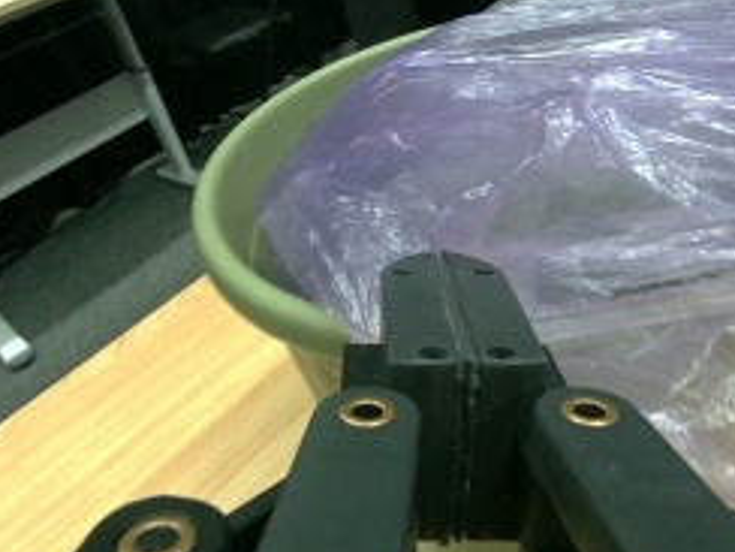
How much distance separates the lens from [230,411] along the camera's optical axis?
42.3cm

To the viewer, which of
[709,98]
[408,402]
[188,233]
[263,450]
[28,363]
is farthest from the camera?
[188,233]

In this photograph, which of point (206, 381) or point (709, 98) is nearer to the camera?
point (709, 98)

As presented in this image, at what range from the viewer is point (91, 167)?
2.205m

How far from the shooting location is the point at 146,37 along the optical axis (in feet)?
6.904

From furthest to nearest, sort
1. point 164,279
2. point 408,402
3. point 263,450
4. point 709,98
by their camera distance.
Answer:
point 164,279
point 263,450
point 709,98
point 408,402

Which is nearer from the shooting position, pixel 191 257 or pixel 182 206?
pixel 191 257

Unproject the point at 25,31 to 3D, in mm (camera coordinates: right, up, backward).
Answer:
(-966, 690, -1895)

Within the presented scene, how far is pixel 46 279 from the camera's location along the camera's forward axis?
1.910 meters

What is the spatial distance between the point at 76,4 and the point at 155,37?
0.756ft

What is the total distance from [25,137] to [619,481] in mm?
2100

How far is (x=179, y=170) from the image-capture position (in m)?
2.162

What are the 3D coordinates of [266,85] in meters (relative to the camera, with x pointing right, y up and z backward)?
(-0.314, 0.595, -2.089)

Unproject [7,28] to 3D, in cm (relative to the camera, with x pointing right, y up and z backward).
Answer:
(-99.9, 68.6, -186.2)

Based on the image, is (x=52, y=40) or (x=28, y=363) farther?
(x=52, y=40)

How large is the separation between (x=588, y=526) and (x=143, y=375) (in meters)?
0.450

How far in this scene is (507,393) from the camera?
82mm

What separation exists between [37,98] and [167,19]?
495 millimetres

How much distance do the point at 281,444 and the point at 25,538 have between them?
15.7cm

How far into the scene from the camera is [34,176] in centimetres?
188.2

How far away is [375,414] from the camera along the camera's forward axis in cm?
7.4

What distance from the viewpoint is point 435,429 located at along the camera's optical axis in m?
0.083

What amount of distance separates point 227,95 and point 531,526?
2.447m
